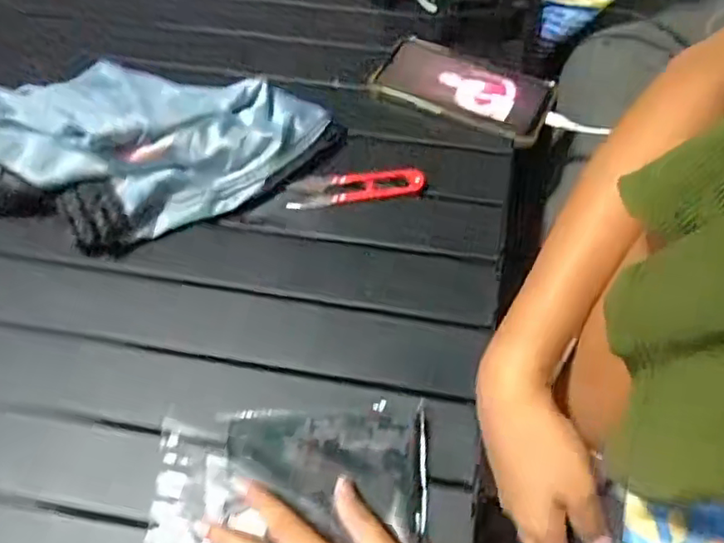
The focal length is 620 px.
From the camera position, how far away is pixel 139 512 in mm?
407

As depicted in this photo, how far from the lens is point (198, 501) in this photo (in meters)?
0.402

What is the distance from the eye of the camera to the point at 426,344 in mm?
458

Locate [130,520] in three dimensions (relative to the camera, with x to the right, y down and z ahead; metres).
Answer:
(-0.147, 0.159, 0.405)

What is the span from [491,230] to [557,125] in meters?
0.136

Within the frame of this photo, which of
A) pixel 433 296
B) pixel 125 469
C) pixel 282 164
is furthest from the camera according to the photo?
pixel 282 164

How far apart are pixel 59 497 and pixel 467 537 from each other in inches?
10.40

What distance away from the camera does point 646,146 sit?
34.0 cm

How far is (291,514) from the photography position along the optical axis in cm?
37.4

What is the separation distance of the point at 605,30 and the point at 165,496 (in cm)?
62.7

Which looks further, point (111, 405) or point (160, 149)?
point (160, 149)

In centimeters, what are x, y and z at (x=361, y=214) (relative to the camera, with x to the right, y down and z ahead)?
(0.0, -4.8, 52.3)

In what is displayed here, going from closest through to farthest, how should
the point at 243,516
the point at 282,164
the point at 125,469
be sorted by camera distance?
the point at 243,516 < the point at 125,469 < the point at 282,164

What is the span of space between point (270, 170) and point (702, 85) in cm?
32.6

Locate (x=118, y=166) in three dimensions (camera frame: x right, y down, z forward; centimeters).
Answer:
(-19.6, -8.5, 51.1)

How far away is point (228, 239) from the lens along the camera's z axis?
51.7 centimetres

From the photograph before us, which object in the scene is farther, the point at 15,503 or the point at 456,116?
the point at 456,116

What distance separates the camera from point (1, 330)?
0.487 meters

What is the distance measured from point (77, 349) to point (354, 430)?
0.218 metres

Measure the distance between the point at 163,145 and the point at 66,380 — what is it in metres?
0.196

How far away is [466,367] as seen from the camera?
0.446 meters

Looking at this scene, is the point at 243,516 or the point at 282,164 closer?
the point at 243,516

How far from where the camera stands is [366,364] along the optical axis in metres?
0.454
